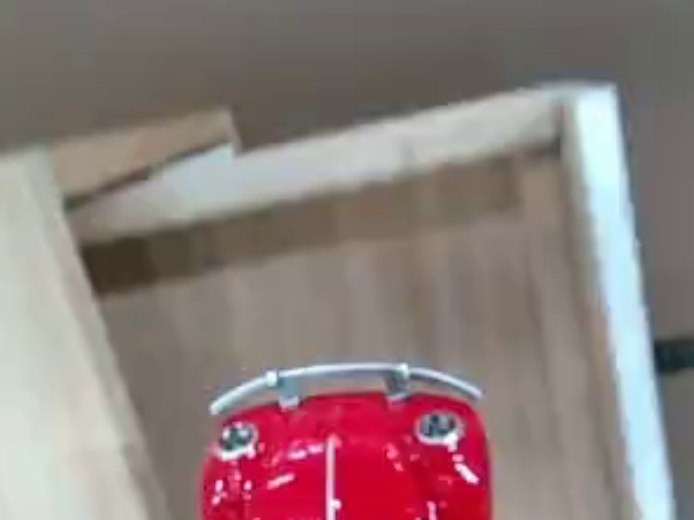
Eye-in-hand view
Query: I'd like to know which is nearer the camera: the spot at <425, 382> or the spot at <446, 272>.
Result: The closer one is the spot at <425, 382>.
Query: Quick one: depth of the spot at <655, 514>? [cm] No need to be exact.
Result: It's roughly 23 centimeters from the lens.
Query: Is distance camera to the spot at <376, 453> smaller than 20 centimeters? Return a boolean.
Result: true
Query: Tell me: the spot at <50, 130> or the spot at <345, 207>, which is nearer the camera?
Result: Should be the spot at <345, 207>.
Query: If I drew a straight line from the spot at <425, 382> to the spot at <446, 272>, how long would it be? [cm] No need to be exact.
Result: Estimated: 14 centimeters.
